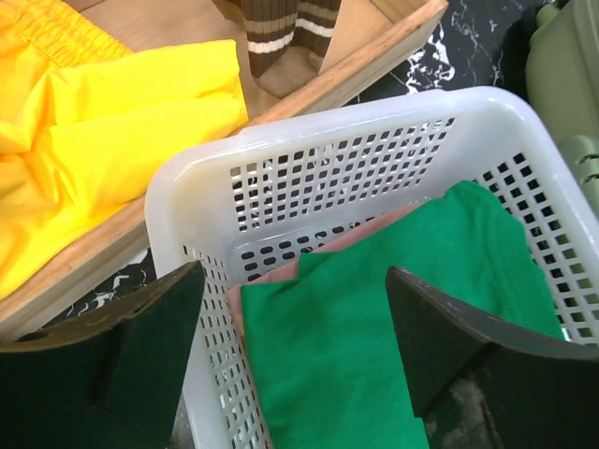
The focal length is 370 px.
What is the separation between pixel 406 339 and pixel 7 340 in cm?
26.1

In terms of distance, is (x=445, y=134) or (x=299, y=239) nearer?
(x=445, y=134)

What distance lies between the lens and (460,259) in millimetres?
236

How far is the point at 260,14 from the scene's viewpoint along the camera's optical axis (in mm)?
233

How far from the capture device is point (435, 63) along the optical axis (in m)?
0.388

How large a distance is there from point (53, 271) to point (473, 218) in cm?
27.7

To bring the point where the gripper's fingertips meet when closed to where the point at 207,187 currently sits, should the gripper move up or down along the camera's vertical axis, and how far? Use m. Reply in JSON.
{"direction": "up", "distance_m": 0.044}

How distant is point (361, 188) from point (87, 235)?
20.1 centimetres

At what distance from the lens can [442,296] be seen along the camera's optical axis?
109 mm

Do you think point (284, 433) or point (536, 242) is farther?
point (536, 242)

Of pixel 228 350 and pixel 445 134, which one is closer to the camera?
pixel 228 350

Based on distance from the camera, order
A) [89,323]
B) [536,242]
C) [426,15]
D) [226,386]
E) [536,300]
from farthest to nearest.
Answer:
1. [426,15]
2. [536,242]
3. [536,300]
4. [226,386]
5. [89,323]

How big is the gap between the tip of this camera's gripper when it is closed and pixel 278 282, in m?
0.102

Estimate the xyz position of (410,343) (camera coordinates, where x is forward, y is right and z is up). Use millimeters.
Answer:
(120, 36, -38)

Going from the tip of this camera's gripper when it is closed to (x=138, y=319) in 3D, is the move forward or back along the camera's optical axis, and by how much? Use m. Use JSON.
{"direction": "back", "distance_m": 0.061}

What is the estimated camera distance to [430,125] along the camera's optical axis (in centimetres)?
25.9

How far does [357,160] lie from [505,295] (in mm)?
130

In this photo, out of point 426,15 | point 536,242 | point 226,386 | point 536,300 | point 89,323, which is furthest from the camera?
point 426,15

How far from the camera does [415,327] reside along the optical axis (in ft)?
0.381

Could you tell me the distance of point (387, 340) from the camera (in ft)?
0.722

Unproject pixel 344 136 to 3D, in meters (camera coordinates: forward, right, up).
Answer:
(0.234, 0.028, 0.059)

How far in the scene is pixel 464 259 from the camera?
23.6 cm

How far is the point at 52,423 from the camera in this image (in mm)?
61

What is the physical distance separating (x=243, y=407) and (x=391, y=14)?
0.388 meters

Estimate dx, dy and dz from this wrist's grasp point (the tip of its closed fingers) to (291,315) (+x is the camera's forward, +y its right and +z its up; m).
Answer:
(0.081, -0.004, -0.036)

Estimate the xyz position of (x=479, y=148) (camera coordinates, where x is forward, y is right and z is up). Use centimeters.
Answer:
(28.4, 14.0, 6.3)
